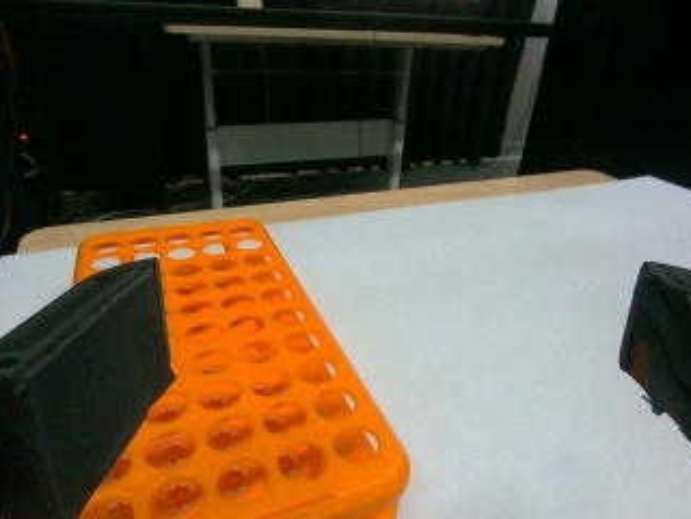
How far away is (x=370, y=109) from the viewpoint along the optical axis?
2177mm

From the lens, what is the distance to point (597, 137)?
4.544ft

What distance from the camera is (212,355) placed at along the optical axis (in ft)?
0.751

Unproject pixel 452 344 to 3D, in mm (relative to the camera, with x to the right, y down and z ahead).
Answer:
(73, 58, 318)

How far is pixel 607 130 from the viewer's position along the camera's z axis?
4.429 ft

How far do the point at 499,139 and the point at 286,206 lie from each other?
2.474m

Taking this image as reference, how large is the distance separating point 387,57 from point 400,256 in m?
1.892

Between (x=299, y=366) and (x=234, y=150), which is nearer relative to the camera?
(x=299, y=366)

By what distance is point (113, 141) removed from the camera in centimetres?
165.8

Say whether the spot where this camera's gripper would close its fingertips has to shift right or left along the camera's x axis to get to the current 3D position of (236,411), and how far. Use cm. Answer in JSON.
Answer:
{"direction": "left", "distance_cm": 5.6}

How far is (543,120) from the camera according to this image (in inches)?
62.53

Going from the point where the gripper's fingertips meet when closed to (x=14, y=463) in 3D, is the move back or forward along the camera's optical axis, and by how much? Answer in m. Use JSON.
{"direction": "back", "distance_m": 0.055}

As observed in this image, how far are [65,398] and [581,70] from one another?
164.7cm

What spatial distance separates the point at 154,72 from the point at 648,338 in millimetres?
1649

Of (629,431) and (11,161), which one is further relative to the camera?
(11,161)

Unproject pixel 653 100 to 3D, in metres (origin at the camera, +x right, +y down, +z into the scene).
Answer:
(0.802, -0.414, 1.208)

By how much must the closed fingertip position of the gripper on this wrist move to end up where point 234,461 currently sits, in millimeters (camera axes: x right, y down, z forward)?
(-53, 69, 63)

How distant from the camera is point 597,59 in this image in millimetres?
1350

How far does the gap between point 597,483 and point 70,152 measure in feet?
6.614

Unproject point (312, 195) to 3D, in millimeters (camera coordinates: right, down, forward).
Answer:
(-157, -296, 2193)

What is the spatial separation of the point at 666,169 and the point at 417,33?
78.8 centimetres

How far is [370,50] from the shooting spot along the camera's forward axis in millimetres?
2049

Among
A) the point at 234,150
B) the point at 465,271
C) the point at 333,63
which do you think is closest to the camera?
the point at 465,271

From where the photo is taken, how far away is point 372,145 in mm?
2014

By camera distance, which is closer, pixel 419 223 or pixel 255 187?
pixel 419 223

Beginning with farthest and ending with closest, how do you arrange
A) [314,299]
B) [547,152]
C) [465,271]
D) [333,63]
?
[333,63] → [547,152] → [465,271] → [314,299]

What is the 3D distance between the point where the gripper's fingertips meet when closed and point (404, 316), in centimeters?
23.7
